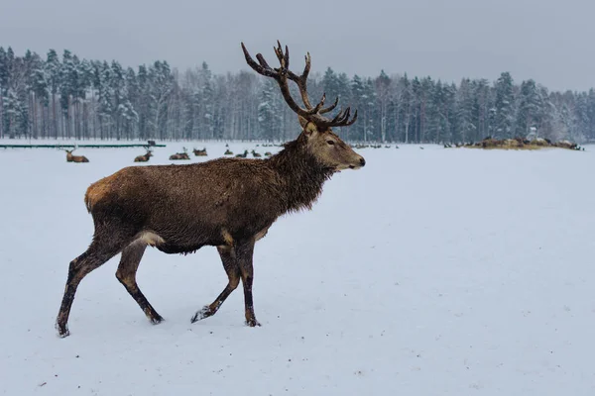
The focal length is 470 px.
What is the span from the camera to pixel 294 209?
6.76 metres

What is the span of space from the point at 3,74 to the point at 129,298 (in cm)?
8869

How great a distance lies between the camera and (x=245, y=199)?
246 inches

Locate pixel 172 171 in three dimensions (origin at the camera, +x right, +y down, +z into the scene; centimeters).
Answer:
(-168, -35, 626)

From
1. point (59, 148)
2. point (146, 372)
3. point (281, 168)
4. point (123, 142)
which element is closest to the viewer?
point (146, 372)

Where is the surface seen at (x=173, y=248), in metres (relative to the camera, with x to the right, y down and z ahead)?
(-1.63, 0.67, 6.12)

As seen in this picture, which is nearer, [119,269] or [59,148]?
[119,269]

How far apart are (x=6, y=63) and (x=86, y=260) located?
90037 millimetres

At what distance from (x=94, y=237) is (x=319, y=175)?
10.2 feet

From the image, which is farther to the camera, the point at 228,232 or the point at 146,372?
the point at 228,232

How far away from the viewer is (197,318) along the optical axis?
6418mm

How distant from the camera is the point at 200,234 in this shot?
6.06 m

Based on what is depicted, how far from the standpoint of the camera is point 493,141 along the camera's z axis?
47.2 m

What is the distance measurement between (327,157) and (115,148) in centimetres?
5057

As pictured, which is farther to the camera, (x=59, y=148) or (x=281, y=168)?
(x=59, y=148)

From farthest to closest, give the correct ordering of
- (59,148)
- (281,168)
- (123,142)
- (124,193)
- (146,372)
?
(123,142)
(59,148)
(281,168)
(124,193)
(146,372)

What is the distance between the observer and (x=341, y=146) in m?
6.70

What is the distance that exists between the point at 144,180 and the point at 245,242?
1.52 m

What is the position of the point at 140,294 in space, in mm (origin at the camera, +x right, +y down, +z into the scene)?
(-2123, 1306, 6305)

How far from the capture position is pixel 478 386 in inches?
179

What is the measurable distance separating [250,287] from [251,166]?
1.70 m

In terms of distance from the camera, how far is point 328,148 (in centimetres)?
667

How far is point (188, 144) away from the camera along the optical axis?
71.6 m
